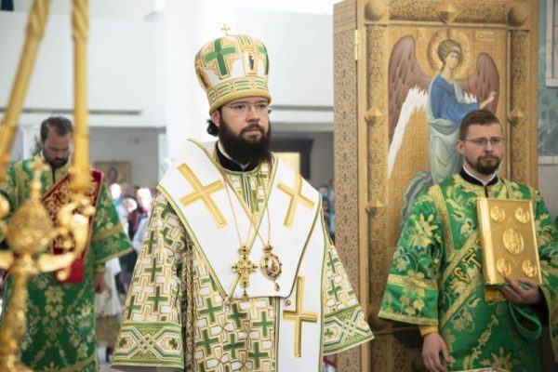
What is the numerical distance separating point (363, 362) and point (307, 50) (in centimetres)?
991

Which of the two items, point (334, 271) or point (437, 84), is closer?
point (334, 271)

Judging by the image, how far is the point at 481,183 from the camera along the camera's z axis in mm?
4207

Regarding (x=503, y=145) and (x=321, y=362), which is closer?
(x=321, y=362)

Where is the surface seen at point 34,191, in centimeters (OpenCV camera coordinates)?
(-43, 1, 161)

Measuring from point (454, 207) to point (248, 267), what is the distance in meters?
1.48

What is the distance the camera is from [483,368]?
3.70 m

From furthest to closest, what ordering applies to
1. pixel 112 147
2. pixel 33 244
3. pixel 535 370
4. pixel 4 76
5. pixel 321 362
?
pixel 112 147 > pixel 4 76 > pixel 535 370 > pixel 321 362 > pixel 33 244

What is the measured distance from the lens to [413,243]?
4098 millimetres

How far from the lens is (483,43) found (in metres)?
4.68

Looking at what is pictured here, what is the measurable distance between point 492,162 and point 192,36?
727 cm

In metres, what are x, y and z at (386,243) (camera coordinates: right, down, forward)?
(0.53, 0.28, 4.49)

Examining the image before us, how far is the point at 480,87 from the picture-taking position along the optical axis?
468 cm

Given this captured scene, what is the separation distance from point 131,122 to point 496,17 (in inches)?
463

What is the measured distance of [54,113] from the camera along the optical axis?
14820mm

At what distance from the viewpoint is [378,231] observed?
4473mm

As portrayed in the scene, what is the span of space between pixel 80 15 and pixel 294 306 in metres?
1.73

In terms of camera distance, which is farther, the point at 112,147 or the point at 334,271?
the point at 112,147

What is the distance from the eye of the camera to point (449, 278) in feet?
13.4

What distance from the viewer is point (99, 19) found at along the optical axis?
596 inches

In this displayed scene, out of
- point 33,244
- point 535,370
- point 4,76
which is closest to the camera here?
point 33,244

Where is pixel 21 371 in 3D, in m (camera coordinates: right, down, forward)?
(-0.45, 0.33, 1.60)

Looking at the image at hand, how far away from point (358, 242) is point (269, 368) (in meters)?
1.57
